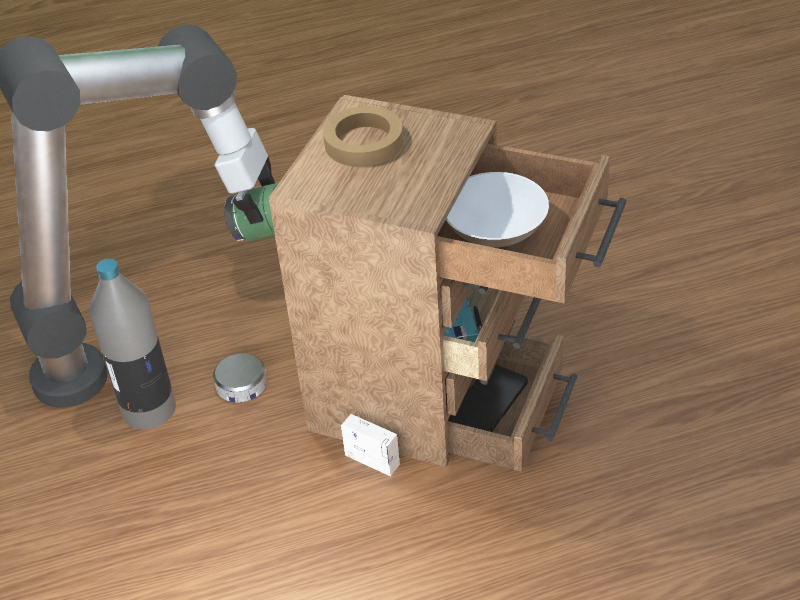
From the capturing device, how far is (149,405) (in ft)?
6.457

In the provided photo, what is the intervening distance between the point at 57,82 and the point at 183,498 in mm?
641

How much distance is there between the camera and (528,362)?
2.030 m

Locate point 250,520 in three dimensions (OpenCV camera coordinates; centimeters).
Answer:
(-22.1, 32.7, 185.8)

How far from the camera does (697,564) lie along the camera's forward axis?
5.759 ft

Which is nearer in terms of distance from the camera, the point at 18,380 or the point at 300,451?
the point at 300,451

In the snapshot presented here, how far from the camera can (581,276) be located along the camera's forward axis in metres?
2.202

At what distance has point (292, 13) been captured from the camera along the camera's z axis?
291.9 cm

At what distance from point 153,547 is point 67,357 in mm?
365

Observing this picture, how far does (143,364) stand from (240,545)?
0.315 metres

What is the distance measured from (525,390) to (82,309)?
80.3 cm

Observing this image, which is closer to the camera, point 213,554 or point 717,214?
point 213,554

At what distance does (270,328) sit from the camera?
2.154m

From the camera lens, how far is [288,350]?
211.2 cm

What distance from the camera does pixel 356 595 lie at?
1.752m

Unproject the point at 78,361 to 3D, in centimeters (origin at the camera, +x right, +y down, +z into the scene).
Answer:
(-52.1, 10.0, 203.1)

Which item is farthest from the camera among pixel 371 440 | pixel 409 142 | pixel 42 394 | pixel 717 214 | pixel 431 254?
pixel 717 214
